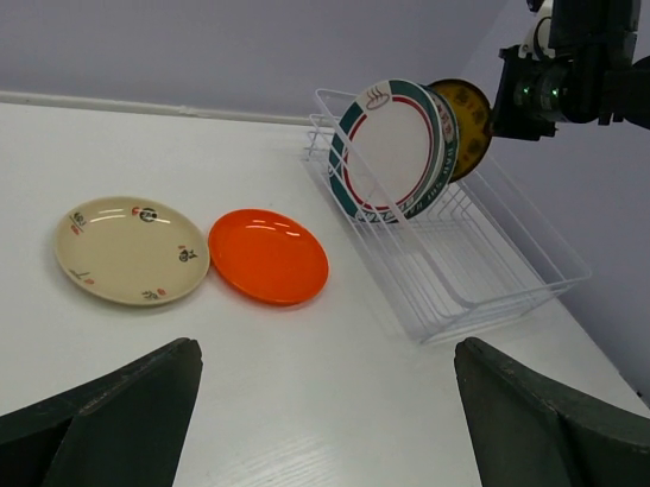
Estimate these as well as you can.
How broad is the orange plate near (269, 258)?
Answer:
6 in
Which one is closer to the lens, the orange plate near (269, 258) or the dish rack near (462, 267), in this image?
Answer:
The orange plate
